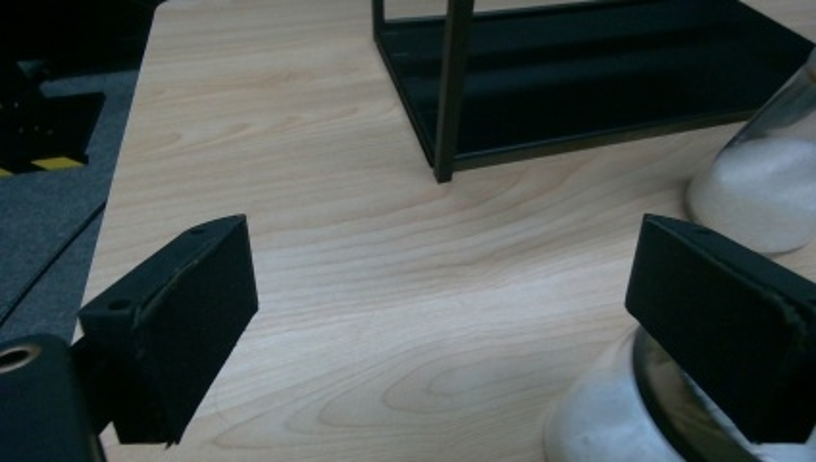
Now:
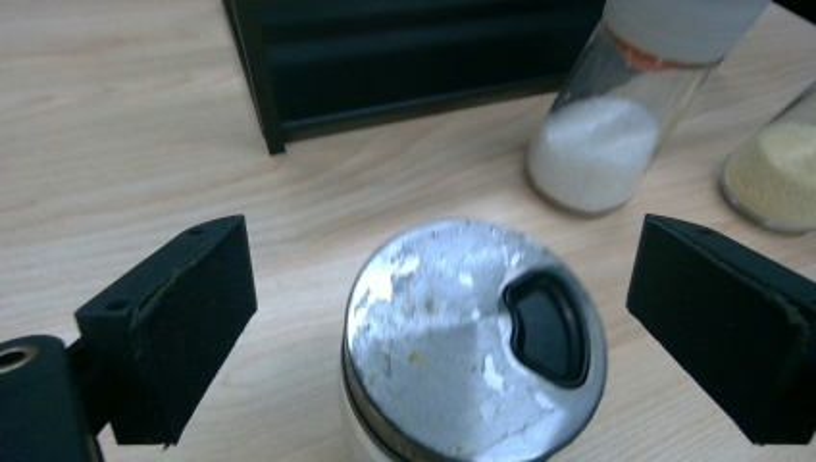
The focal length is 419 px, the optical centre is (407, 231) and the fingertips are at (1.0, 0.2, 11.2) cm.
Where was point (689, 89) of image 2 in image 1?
out of view
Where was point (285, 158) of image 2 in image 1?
[452, 186]
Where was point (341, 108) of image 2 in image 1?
[504, 142]
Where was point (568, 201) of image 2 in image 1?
[740, 241]
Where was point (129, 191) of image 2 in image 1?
[321, 210]
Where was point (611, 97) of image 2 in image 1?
[788, 138]
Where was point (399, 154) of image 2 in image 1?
[556, 187]
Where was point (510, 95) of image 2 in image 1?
[658, 131]
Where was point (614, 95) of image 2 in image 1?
[792, 136]
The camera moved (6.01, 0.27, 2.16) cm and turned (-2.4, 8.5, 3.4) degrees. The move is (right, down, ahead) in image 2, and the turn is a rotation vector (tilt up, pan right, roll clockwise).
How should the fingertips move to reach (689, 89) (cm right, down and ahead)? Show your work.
Same point in image 1: out of view, so can't triangulate
Depth ≈ 19.6 cm
Right of the camera = (x - centre x) × depth / focal length = (689 - 407) × 19.6 / 419 = 13.2 cm
Down from the camera = (y - centre y) × depth / focal length = (89 - 231) × 19.6 / 419 = -6.6 cm
From the fingertips = (right, down, depth) - fingertips = (13.2, -6.6, 19.6) - (1.0, 0.2, 11.2) = (12.2, -6.8, 8.4) cm
Between the fingers? no
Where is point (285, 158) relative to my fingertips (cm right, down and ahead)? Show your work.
Same point in image 1: (452, 186)
Lens distortion: small
With the camera's turn undone = (452, 186) rotated by (2.4, -8.5, -3.4) degrees = (386, 168)
Disparity in x = 386 - 285 = 101 px
Pixels from centre = 386 - 407 = -21 px
Depth = (focal length × move right - pixels from centre × move ahead) / disparity = (419 × 6.01 - (-21) × 2.16) / 101 = (2518.19 - (-45.36)) / 101 = 2563.55 / 101 = 25.4 cm
Right of the camera = (x - centre x) × depth / focal length = (285 - 407) × 25.4 / 419 = -7.4 cm
Down from the camera = (y - centre y) × depth / focal length = (158 - 231) × 25.4 / 419 = -4.4 cm
From the fingertips = (right, down, depth) - fingertips = (-7.4, -4.4, 25.4) - (1.0, 0.2, 11.2) = (-8.4, -4.6, 14.2) cm
Between the fingers? no
